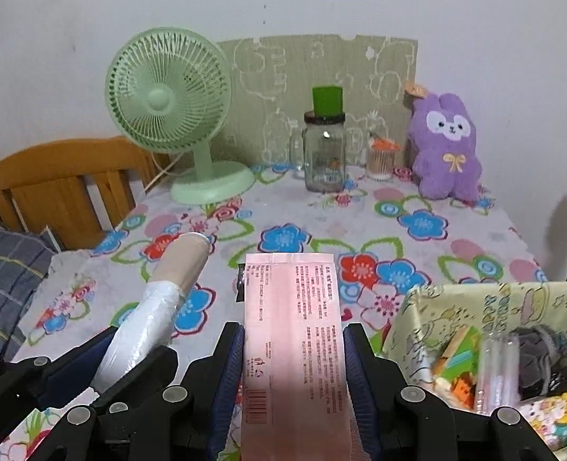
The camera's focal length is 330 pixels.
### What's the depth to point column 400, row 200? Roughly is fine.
~540 mm

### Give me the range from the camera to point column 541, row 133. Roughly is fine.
~553 mm

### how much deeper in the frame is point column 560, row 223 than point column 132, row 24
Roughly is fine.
~92 mm

